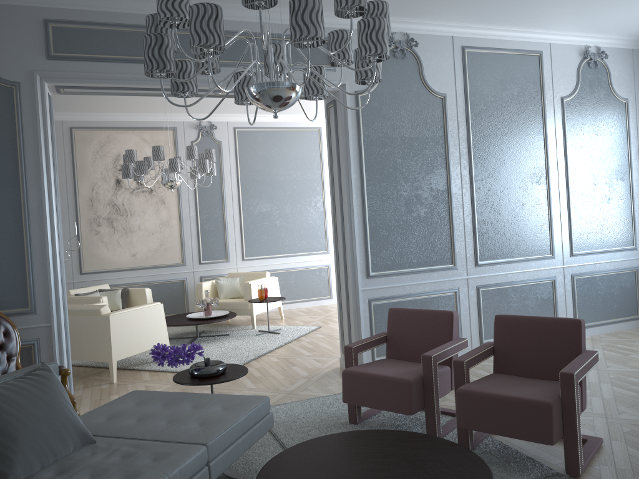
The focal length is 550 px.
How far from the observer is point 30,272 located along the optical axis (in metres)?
3.43

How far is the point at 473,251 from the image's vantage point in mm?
4613

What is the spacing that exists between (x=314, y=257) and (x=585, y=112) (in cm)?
412

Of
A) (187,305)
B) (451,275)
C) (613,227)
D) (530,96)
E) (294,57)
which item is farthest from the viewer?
(187,305)

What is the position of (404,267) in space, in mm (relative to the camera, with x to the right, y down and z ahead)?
(674, 301, 4379)

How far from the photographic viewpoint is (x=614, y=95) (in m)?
5.20

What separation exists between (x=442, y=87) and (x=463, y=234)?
1227 mm

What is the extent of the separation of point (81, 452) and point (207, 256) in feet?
17.7

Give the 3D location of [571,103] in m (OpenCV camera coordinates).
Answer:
(2.29, -1.15, 5.01)

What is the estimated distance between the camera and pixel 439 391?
120 inches

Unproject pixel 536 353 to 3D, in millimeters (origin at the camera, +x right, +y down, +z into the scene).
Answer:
(1120, 639, 2849)

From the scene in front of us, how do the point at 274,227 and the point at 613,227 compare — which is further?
the point at 274,227

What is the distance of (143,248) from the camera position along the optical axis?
282 inches

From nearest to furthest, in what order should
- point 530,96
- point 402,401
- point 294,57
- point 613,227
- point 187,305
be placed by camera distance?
point 402,401, point 294,57, point 530,96, point 613,227, point 187,305

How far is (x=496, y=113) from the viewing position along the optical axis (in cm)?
471

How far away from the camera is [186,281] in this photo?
289 inches

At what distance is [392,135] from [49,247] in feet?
8.46

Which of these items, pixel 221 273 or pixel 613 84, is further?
pixel 221 273

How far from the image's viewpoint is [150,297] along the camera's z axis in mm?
6572

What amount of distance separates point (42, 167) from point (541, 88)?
13.3ft

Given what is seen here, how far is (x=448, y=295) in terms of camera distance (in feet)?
14.8

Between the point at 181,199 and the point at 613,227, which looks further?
the point at 181,199

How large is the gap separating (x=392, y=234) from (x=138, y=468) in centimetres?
281
